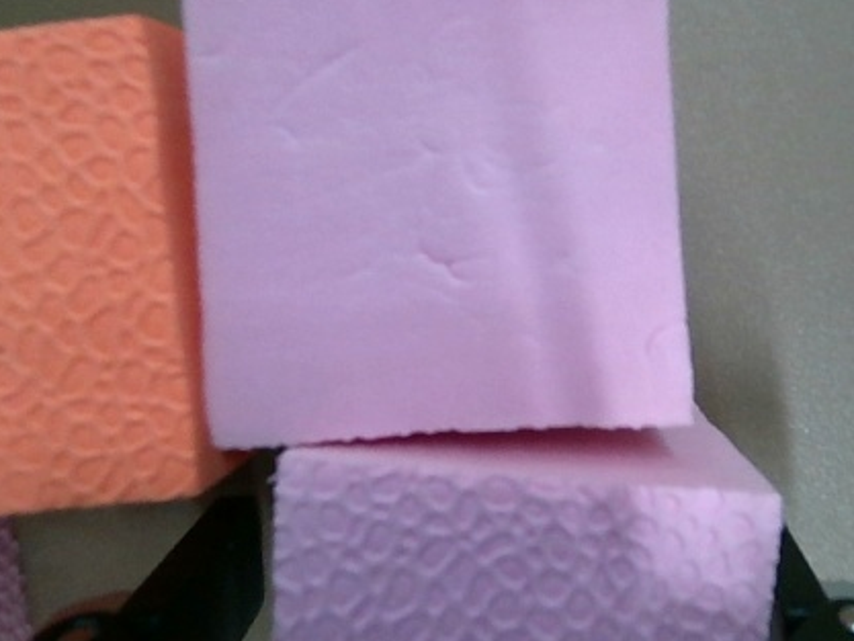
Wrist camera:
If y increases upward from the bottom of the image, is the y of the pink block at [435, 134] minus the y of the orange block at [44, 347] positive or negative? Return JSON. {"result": "positive"}
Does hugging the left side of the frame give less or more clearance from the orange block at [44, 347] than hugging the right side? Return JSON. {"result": "less"}
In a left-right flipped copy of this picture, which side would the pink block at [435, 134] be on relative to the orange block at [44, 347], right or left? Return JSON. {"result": "left"}
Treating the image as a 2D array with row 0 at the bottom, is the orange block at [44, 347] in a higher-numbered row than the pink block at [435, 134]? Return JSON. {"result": "no"}
